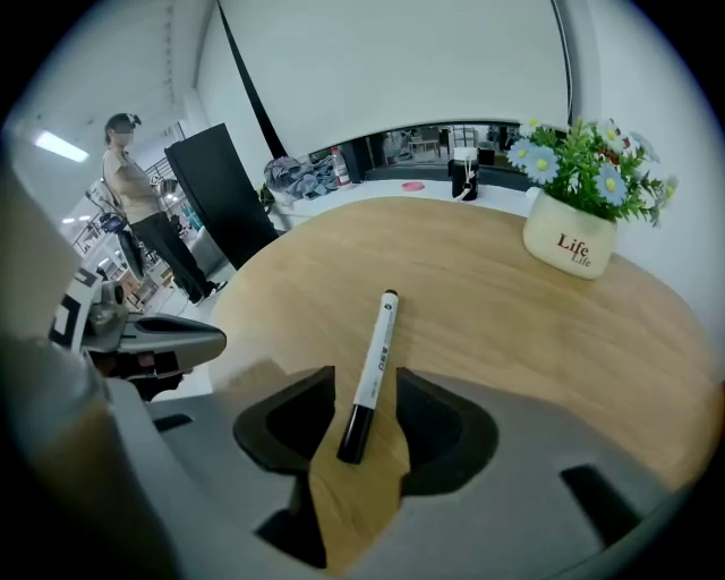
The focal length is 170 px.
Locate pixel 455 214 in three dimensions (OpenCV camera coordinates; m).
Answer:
(0.165, -0.127, 0.272)

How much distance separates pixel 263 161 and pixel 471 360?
1.843m

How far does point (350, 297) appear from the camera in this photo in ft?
0.638

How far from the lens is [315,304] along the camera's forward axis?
200 millimetres

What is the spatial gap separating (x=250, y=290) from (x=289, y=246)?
0.412ft

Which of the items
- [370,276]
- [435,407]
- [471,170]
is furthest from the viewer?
[471,170]

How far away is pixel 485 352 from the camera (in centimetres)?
11.6

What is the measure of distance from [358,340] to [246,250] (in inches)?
50.66

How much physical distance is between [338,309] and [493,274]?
0.591ft

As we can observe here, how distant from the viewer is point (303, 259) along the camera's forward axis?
0.282 meters

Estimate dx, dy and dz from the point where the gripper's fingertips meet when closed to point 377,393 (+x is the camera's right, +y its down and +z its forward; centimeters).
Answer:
(1.7, 2.5, 0.5)

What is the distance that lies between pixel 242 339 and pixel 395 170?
3.017 ft

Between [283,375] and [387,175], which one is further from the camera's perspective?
[387,175]

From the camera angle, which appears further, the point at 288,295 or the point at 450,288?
the point at 288,295

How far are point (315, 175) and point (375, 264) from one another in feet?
3.123

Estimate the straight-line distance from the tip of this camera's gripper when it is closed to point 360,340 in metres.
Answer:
0.047

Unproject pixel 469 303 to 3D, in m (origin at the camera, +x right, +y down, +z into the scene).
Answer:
(0.103, 0.017, 0.151)

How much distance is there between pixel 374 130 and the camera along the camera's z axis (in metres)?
0.568

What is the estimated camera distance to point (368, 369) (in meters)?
0.120

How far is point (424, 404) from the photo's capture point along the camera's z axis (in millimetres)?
70

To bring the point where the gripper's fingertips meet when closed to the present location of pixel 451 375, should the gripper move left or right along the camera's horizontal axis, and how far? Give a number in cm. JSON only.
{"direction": "right", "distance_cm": 7.3}

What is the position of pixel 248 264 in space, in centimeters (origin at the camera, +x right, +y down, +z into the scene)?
(-25.7, -4.7, 33.8)

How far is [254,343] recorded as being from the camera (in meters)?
0.178

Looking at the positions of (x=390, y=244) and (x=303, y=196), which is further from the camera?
(x=303, y=196)

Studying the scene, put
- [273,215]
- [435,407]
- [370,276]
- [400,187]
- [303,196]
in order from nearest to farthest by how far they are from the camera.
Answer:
[435,407]
[370,276]
[400,187]
[303,196]
[273,215]

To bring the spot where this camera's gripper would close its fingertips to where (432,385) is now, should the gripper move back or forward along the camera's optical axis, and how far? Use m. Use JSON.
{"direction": "back", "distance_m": 0.031}

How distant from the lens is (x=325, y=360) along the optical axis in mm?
146
